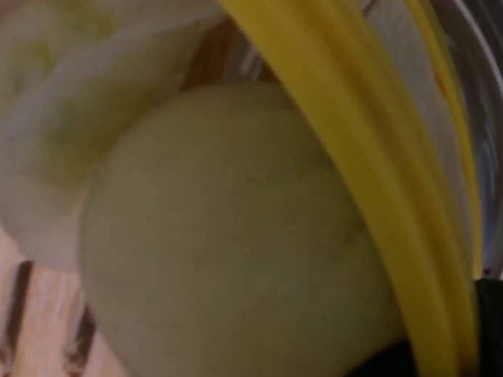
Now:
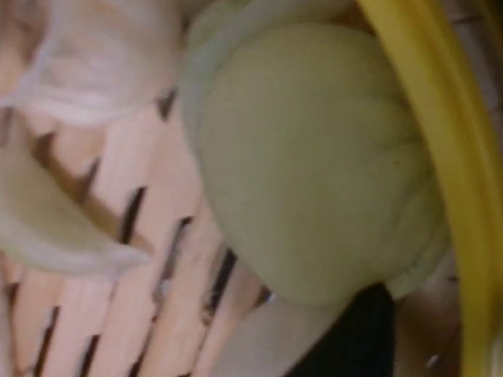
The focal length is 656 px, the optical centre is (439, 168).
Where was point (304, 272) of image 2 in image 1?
moved
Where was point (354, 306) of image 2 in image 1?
on the gripper
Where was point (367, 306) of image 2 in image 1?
on the gripper
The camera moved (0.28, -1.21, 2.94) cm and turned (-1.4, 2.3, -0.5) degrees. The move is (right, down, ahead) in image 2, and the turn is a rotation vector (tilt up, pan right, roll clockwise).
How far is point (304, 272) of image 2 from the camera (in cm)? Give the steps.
In image 1: it moved, so can't triangulate
Depth by eye: about 12.3 cm
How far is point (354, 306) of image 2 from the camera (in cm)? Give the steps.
In image 1: it moves with the camera, so can't triangulate
Depth by eye: about 10.3 cm
